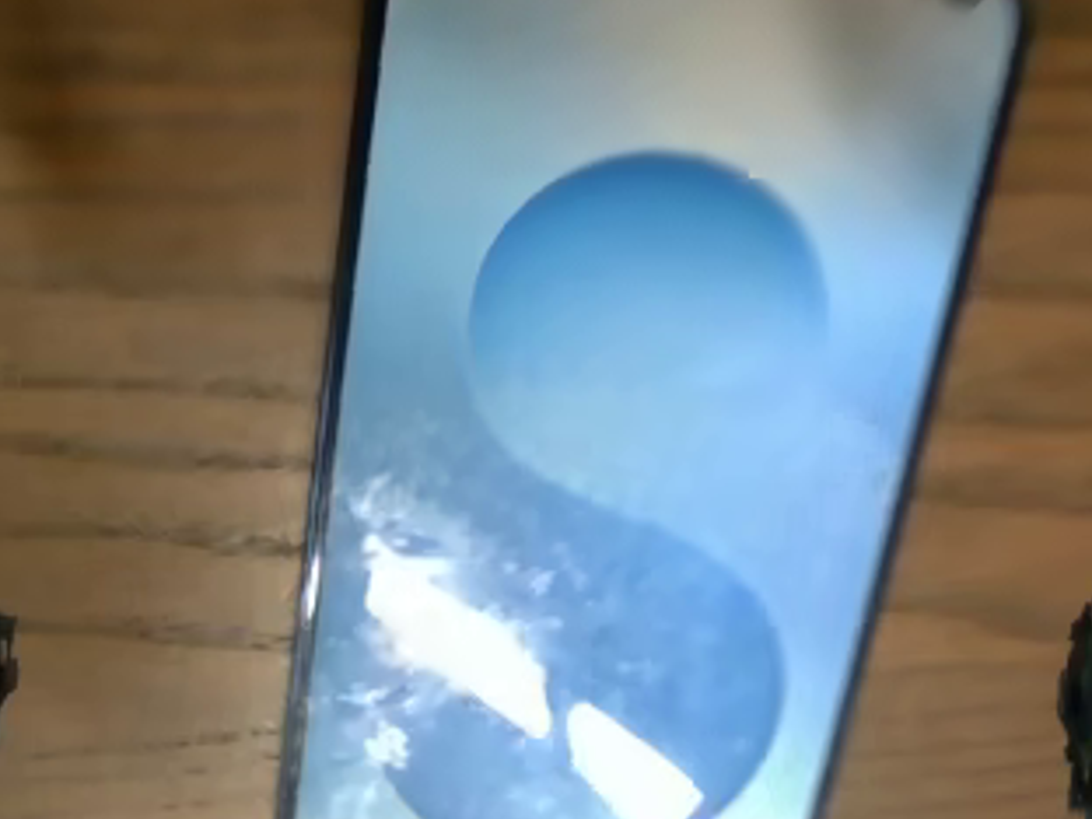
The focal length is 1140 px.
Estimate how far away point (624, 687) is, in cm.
15.6
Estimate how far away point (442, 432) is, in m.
0.144
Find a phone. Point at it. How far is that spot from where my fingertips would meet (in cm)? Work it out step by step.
Where the fingertips would meet: pixel (521, 653), depth ≈ 9.5 cm
Phone: pixel (684, 106), depth ≈ 13.6 cm
Forward = object depth - fingertip depth = 13.6 - 9.5 = 4.1 cm
Right of the fingertips ≈ 1.9 cm
Down from the fingertips ≈ -5.1 cm
Total distance = sqrt(forward^2 + right^2 + down^2) = sqrt(4.1^2 + 1.9^2 + (-5.1)^2) = 6.8 cm
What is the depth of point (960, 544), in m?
0.158
